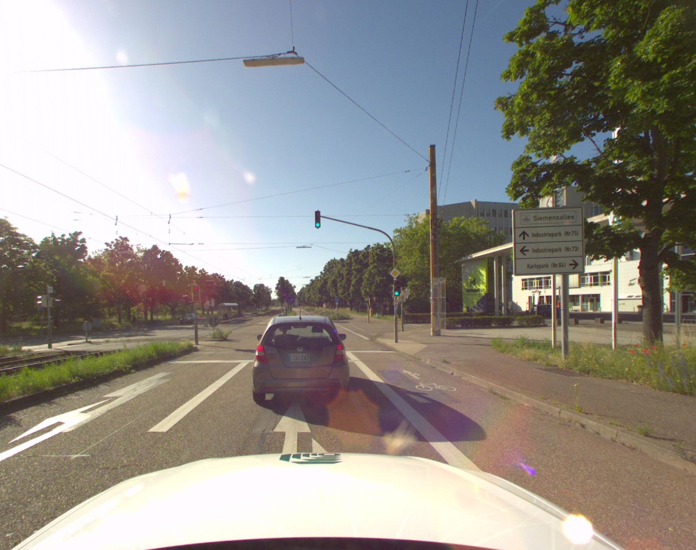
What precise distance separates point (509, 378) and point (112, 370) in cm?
946

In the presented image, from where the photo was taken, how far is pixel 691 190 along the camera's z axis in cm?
1089

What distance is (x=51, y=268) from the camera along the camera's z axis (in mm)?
38990

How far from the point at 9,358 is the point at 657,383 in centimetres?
2003

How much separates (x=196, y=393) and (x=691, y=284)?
1440 cm

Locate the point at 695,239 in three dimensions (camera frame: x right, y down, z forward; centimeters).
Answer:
(994, -93, 1215)

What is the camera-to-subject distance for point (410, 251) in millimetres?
61368

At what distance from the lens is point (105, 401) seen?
600cm

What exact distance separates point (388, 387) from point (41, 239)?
157 ft

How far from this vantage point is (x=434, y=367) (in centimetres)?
1066

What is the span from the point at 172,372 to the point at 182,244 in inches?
528

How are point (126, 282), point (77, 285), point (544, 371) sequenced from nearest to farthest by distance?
1. point (544, 371)
2. point (77, 285)
3. point (126, 282)

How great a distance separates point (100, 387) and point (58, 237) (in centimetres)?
4329

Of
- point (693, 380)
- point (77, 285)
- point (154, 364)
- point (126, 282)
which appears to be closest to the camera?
point (693, 380)

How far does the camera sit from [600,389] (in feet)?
23.3

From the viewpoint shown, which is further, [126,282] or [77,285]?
[126,282]

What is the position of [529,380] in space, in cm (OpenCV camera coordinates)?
(365, 216, 787)

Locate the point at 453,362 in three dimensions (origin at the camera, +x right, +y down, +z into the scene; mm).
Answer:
(2907, 2457, 10602)

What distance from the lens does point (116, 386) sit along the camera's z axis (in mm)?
7447

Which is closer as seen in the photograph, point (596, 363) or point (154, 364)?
point (596, 363)

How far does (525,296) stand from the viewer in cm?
8196

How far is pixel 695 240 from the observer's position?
12.2m
